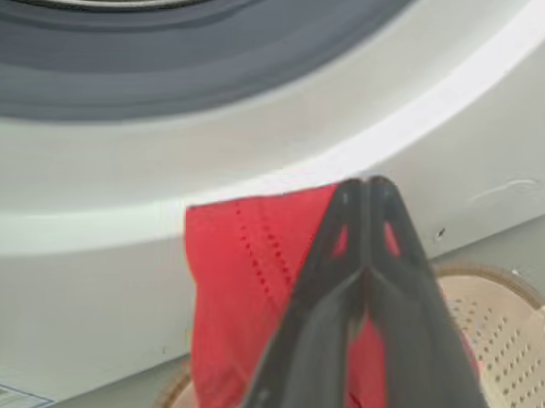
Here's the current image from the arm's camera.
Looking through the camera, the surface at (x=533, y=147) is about 14 inches away.
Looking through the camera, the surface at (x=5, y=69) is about 9 inches away.
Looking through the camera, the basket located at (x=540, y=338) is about 14 inches away.
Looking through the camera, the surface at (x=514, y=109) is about 12 inches away.
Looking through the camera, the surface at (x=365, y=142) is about 13 inches away.
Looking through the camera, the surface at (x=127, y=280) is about 14 inches away.
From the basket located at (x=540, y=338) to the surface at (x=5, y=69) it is 15 inches.
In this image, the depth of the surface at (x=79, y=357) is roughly 17 inches.
